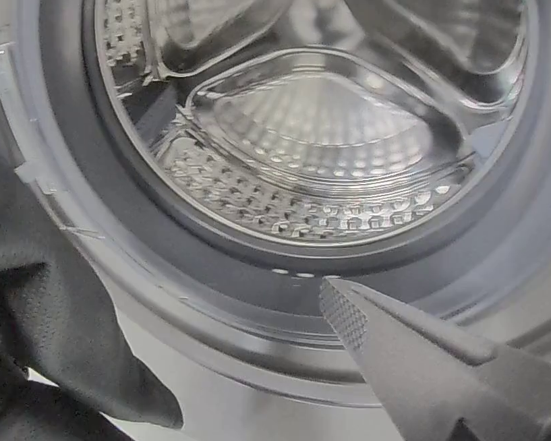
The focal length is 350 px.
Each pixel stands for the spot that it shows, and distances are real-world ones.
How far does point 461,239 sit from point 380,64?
0.853 feet

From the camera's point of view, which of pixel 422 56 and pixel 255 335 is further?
pixel 422 56

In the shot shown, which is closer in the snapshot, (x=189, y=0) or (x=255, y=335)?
(x=255, y=335)

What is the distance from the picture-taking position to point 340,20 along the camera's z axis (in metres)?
0.375

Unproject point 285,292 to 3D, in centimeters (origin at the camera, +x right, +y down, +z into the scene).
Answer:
(0.8, 5.3, 27.2)

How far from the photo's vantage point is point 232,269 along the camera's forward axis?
0.943 ft

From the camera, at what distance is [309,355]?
0.267m

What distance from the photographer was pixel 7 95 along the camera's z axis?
19.9 cm

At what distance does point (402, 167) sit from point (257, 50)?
24.2 cm

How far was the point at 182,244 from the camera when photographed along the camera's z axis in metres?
0.286

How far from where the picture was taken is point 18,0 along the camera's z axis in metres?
0.146

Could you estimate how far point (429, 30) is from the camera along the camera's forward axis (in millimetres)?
367

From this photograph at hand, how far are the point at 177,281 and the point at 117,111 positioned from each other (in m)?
0.153

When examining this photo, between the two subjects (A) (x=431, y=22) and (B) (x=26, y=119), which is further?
(A) (x=431, y=22)

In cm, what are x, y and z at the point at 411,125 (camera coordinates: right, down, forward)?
(17.7, -11.0, 44.6)

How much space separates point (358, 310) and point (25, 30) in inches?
9.26

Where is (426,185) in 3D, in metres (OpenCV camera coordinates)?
(0.197, -0.036, 0.468)

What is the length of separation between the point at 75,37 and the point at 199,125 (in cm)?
32.2

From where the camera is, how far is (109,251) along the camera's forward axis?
279 mm

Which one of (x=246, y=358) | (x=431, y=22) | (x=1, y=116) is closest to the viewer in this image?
(x=1, y=116)

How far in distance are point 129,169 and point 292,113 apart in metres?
0.258

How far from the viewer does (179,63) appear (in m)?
0.468

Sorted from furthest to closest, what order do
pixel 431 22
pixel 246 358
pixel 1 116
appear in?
1. pixel 431 22
2. pixel 246 358
3. pixel 1 116
